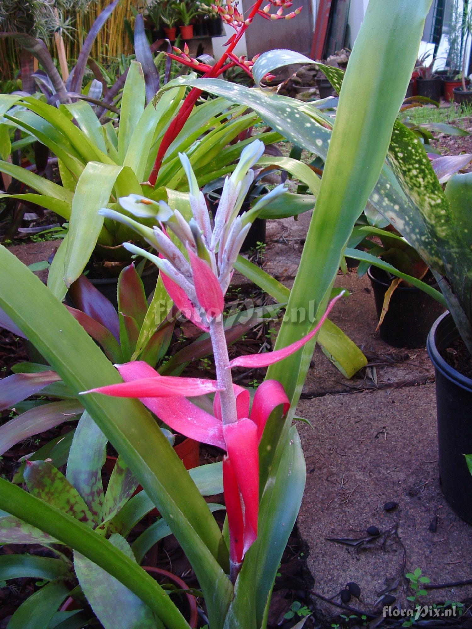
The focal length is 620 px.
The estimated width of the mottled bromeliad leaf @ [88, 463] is 36 mm.
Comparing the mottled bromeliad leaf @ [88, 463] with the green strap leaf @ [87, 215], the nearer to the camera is the mottled bromeliad leaf.
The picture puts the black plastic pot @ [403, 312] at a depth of 995 mm.
